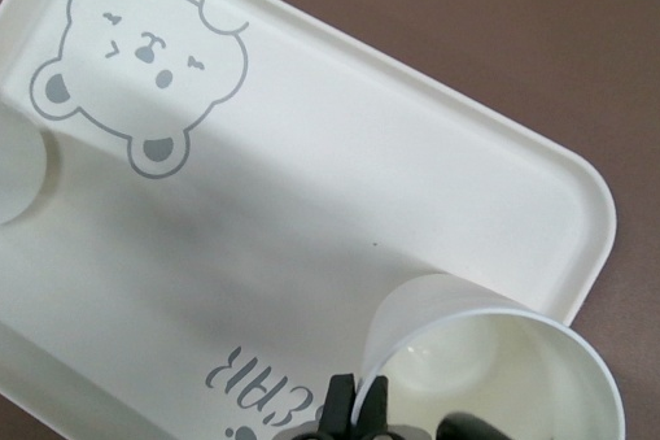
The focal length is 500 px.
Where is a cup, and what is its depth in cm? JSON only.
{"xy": [7, 144], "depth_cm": 23.3}
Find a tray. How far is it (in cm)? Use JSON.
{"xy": [254, 174], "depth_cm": 23.8}
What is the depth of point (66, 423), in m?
0.231
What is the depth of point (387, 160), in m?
0.233
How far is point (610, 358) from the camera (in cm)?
22.0
